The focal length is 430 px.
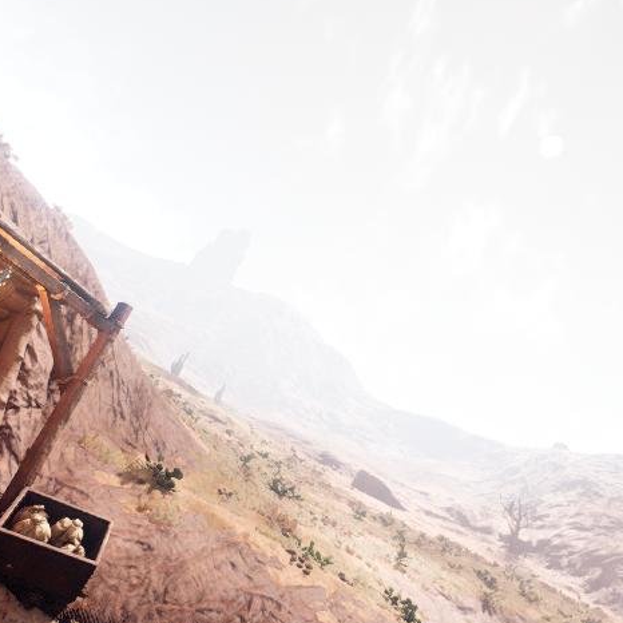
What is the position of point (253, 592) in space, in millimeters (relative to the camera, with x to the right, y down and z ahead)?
(-1010, 4968, 7411)

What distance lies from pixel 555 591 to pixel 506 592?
1621cm

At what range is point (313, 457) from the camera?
2292 inches

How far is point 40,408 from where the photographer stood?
357 inches

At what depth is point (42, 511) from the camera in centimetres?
678

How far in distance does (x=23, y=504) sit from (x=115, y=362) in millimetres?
5491

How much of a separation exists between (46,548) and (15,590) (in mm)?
1036

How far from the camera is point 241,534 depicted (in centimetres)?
883

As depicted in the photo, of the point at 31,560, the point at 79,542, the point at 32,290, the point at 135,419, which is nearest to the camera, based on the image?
the point at 31,560

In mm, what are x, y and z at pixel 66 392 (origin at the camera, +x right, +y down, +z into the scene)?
(-4333, 1460, 7676)

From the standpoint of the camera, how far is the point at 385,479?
68046 millimetres

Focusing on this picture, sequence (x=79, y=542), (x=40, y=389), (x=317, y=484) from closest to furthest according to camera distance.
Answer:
(x=79, y=542), (x=40, y=389), (x=317, y=484)

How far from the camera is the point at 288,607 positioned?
292 inches

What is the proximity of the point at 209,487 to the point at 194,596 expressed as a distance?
5.29 meters

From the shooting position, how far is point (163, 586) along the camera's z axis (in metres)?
7.10

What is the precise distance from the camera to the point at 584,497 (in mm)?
60488

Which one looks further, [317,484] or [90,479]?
[317,484]

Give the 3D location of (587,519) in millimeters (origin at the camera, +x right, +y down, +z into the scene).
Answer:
(35986, 27208, 53856)

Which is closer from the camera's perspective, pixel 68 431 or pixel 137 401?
pixel 68 431

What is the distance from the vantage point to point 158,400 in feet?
45.5

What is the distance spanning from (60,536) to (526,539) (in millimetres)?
60792

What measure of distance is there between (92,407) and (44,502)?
4.00 m

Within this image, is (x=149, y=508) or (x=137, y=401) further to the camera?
(x=137, y=401)
